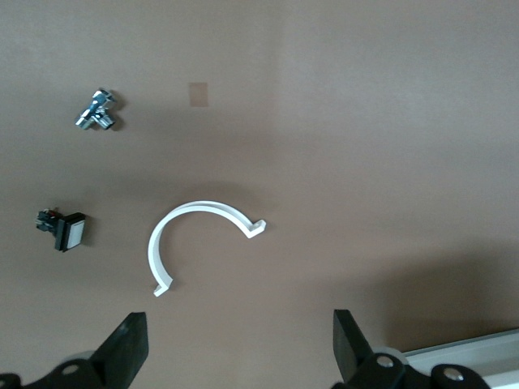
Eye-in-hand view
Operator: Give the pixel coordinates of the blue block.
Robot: The camera can't see the blue block from here.
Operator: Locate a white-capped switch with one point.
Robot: x=64, y=229
